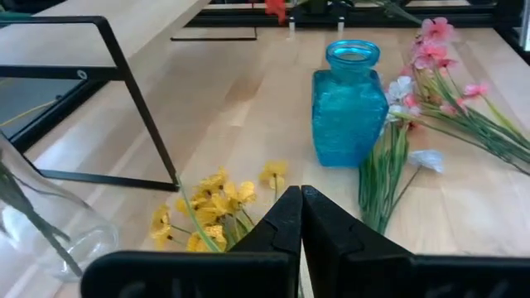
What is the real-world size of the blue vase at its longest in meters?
about 0.129 m

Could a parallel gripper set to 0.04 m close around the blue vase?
no

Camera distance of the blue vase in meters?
about 0.238 m

